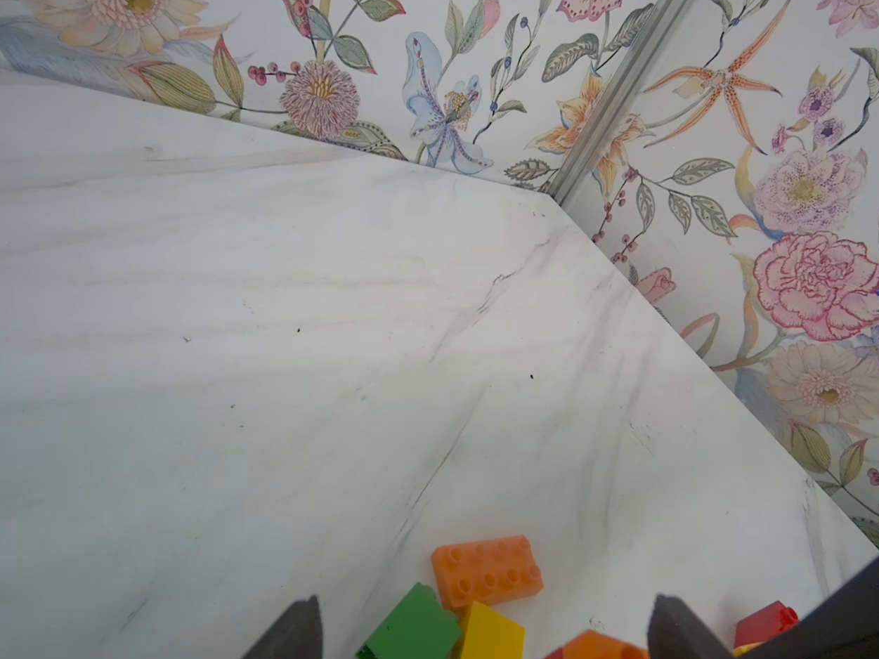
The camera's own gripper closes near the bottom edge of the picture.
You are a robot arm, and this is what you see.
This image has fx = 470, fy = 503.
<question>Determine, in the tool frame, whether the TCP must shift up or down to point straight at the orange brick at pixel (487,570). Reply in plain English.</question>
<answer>Move down.</answer>
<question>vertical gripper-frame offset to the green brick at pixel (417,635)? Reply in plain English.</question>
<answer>Estimate: 4.6 inches down.</answer>
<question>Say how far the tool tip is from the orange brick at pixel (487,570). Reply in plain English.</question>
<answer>About 7.1 inches straight-line.</answer>
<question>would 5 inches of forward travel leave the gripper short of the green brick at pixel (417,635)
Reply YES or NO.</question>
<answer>NO</answer>
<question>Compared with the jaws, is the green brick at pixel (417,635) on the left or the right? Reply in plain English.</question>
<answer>I'm going with left.</answer>
